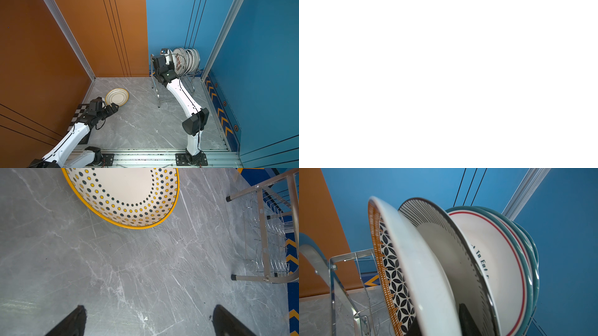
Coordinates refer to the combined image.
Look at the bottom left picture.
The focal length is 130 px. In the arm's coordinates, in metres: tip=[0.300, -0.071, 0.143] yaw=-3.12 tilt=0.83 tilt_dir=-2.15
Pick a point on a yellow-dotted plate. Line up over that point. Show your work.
Yellow-dotted plate: at (118, 175)
Where the gripper would land: (107, 287)
Gap right in the image ≈ 0.005 m
Gap up in the image ≈ 0.175 m
Image right, in the arm's axes = (cos(yaw), sin(yaw)) = (cos(-3.12), sin(-3.12)) = (-1.000, -0.022)
Image up, in the arm's axes = (-sin(yaw), cos(yaw)) = (0.022, -1.000)
Move = gap right * image right + gap up * image up = 0.005 * (-1.000, -0.022) + 0.175 * (0.022, -1.000) = (-0.001, -0.175) m
Target = tip + move = (0.300, -0.071) + (-0.001, -0.175) = (0.299, -0.246) m
Distance to move = sqrt((-0.001)^2 + (-0.175)^2) = 0.175 m
Lined up before the move (within 0.02 m)? 0.175 >= 0.02, so no
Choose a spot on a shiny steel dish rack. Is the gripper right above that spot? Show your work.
Shiny steel dish rack: at (296, 221)
Where the gripper would land: (107, 287)
Gap right in the image ≈ 0.343 m
Gap up in the image ≈ 0.114 m
Image right, in the arm's axes = (cos(yaw), sin(yaw)) = (cos(-3.12), sin(-3.12)) = (-1.000, -0.022)
Image up, in the arm's axes = (-sin(yaw), cos(yaw)) = (0.022, -1.000)
Move = gap right * image right + gap up * image up = 0.343 * (-1.000, -0.022) + 0.114 * (0.022, -1.000) = (-0.340, -0.122) m
Target = tip + move = (0.300, -0.071) + (-0.340, -0.122) = (-0.040, -0.193) m
Distance to move = sqrt((-0.340)^2 + (-0.122)^2) = 0.361 m
Lined up (within 0.02 m)? 0.361 >= 0.02, so no
